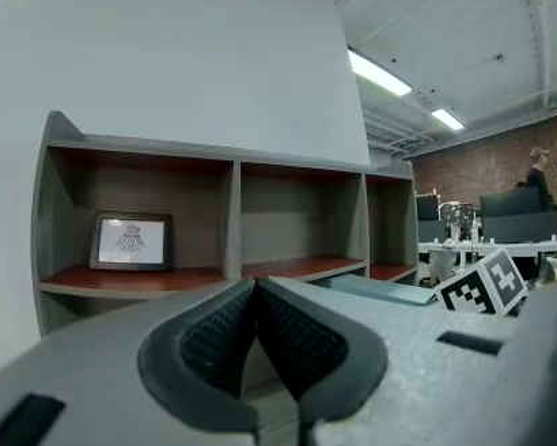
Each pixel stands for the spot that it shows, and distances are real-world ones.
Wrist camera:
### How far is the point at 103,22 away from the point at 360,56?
Around 182.6 cm, point to point.

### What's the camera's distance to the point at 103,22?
24.6 cm, roughly.

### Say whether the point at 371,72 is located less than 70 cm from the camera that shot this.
no

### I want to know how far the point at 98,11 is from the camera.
Looks like 22.8 cm.

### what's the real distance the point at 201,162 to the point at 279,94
35.3 cm

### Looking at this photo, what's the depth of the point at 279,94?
It's roughly 50.7 cm from the lens.

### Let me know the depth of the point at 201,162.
Looks like 31.6 cm.

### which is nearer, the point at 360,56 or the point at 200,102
It's the point at 200,102.

